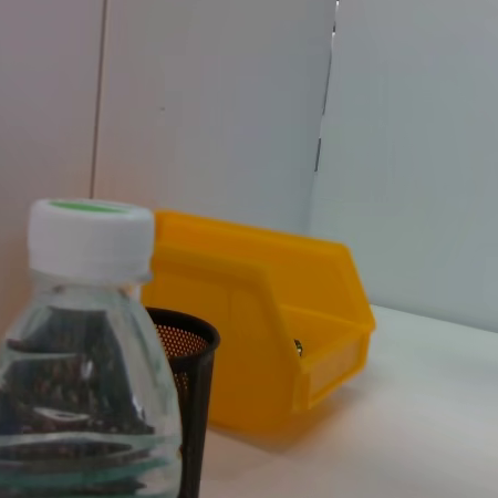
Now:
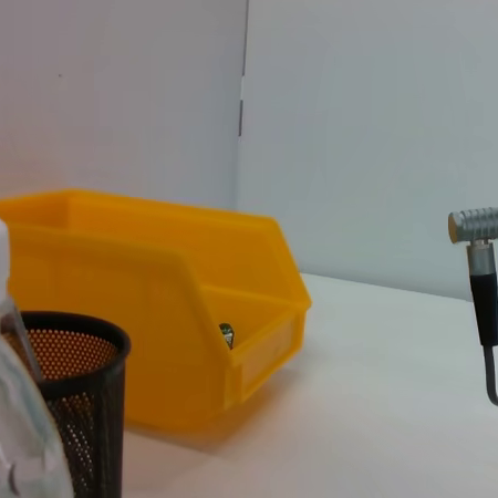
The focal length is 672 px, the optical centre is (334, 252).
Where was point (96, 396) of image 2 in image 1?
[190, 378]
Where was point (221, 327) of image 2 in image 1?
[292, 342]
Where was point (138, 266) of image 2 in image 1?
[225, 277]
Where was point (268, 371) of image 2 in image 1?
[333, 384]
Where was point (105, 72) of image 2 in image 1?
[202, 108]
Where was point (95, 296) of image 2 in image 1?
[185, 302]
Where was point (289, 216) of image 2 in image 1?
[358, 248]
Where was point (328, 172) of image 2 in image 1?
[397, 207]
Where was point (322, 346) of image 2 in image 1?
[384, 370]
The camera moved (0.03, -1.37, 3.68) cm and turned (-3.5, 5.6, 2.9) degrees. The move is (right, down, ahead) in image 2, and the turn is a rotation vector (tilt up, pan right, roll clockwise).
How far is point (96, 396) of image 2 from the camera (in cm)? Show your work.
Same point in image 1: (190, 378)
Lens distortion: small
With the camera's turn undone = (190, 378) rotated by (3.5, -5.6, -2.9) degrees = (127, 347)
Shift in y = 347 - 396 = -49 px
Pixels from centre = 347 - 252 = 95 px
Depth = (focal length * move down - pixels from centre * move ahead) / shift = (672 * (-1.37) - 95 * 3.68) / (-49) = (-920.64 - 349.6) / (-49) = -1270.24 / (-49) = 25.9 cm
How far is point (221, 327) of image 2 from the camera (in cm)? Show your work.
Same point in image 1: (292, 342)
Lens distortion: small
With the camera's turn undone = (292, 342) rotated by (3.5, -5.6, -2.9) degrees = (230, 305)
Shift in y = 305 - 327 = -22 px
Pixels from centre = 305 - 252 = 53 px
Depth = (focal length * move down - pixels from centre * move ahead) / shift = (672 * (-1.37) - 53 * 3.68) / (-22) = (-920.64 - 195.04) / (-22) = -1115.68 / (-22) = 50.7 cm
